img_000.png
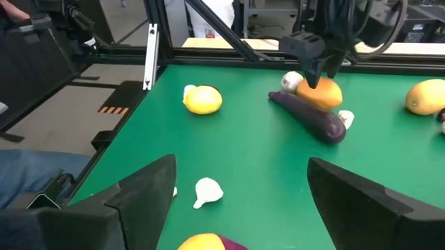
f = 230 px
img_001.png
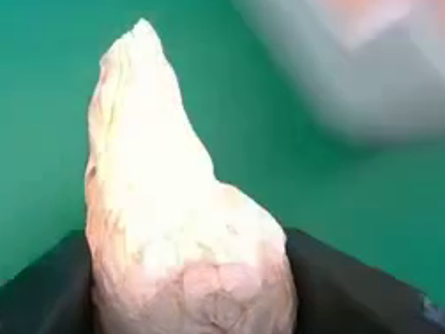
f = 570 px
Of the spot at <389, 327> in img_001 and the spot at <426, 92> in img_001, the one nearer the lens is the spot at <389, 327> in img_001.
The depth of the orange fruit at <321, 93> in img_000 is 39 cm.
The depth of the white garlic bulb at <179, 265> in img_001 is 9 cm.
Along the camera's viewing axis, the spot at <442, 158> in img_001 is 22 cm out.
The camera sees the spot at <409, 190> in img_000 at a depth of 29 cm.
